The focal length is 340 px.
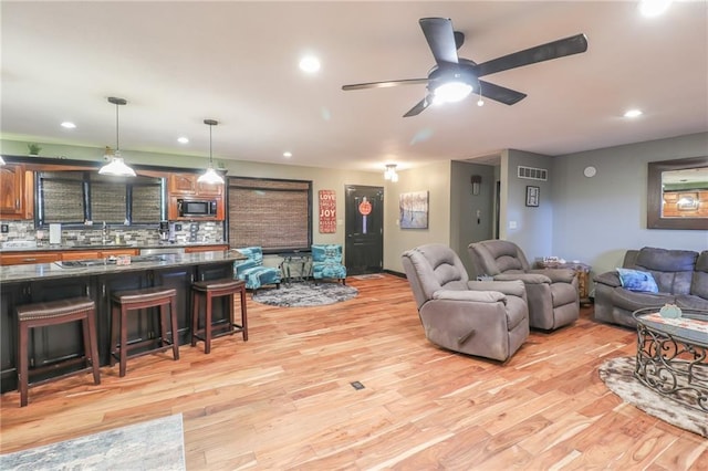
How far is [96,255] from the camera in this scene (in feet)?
16.1

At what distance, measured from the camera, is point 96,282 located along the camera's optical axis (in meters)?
3.03

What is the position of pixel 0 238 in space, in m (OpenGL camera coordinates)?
(-4.98, -0.04, -4.82)

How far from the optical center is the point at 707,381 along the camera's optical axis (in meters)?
2.75

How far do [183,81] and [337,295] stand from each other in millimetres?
3967

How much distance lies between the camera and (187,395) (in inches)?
102

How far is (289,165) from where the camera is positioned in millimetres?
6977

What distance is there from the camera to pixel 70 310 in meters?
2.57

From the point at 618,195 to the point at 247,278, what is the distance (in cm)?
595

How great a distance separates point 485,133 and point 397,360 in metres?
3.03

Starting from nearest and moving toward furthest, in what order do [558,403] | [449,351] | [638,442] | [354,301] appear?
[638,442] → [558,403] → [449,351] → [354,301]

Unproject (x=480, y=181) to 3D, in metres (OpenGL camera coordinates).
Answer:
(2.51, 1.06, -6.78)

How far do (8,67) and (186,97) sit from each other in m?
1.19

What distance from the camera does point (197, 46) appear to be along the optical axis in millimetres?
2225

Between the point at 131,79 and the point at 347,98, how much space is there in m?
1.78

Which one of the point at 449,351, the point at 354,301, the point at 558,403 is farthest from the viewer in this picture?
the point at 354,301

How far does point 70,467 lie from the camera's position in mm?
1841

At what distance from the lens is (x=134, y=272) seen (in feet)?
10.5

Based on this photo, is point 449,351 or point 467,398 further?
point 449,351

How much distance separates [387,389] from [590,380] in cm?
168

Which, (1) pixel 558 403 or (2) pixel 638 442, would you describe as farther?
(1) pixel 558 403

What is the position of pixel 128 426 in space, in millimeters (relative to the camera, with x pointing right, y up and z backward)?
(-1453, -1232, -2207)

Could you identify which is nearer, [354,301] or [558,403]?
[558,403]
